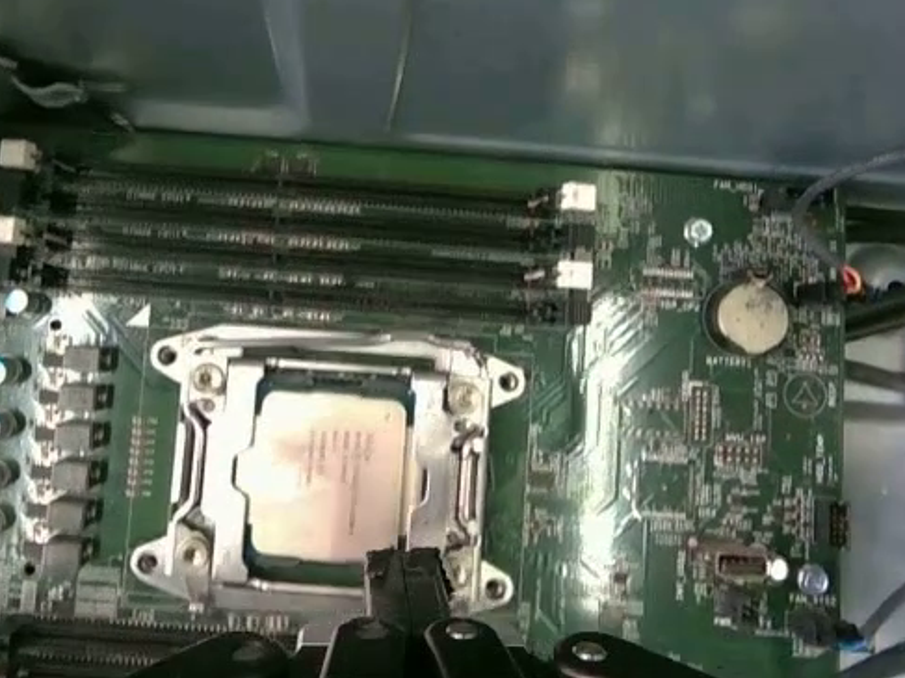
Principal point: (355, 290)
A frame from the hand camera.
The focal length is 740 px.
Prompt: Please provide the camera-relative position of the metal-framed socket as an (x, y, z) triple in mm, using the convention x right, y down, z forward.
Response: (-6, 49, 193)

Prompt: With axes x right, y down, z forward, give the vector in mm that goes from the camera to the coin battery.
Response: (107, 6, 202)

